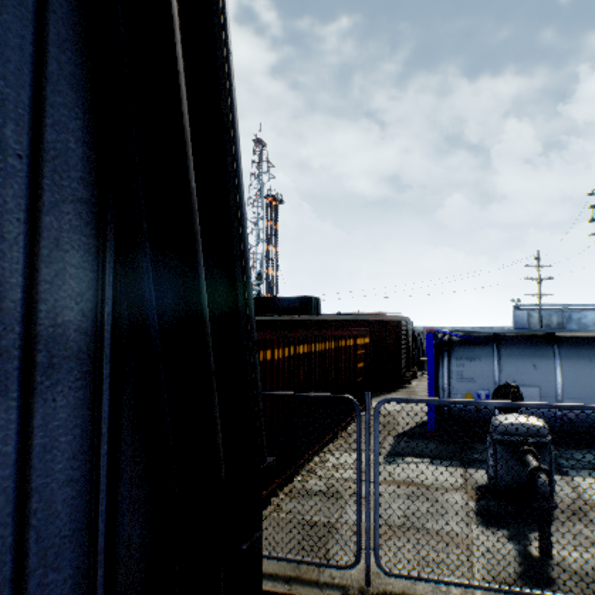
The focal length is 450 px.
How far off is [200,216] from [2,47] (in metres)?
1.28

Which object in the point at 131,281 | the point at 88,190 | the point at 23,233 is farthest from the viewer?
the point at 131,281

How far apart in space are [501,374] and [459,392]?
1228 millimetres

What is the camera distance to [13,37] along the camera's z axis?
1869 millimetres

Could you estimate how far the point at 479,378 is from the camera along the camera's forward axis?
12.0m

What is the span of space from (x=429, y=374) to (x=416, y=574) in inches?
307

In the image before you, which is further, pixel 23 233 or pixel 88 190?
pixel 88 190

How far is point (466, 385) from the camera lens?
12118mm

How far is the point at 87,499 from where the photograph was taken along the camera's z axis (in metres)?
2.16

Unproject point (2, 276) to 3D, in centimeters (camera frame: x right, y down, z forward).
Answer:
(-111, -8, 180)

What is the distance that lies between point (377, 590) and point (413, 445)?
676 cm

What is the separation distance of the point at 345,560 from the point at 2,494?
5.12m

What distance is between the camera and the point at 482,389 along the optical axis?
1198cm

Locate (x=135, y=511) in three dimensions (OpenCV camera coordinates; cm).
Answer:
(-85, 115, 247)

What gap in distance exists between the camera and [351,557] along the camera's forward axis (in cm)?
586

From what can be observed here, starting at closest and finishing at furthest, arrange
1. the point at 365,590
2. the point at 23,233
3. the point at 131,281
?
1. the point at 23,233
2. the point at 131,281
3. the point at 365,590

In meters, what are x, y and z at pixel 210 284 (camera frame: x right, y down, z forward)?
(-0.54, -0.08, 2.96)

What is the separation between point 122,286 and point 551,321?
60.8 m

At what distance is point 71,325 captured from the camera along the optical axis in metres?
2.10

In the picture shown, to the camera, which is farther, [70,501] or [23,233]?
[70,501]

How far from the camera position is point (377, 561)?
17.0 ft

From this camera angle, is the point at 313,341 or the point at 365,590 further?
the point at 313,341

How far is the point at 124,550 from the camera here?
2.38m
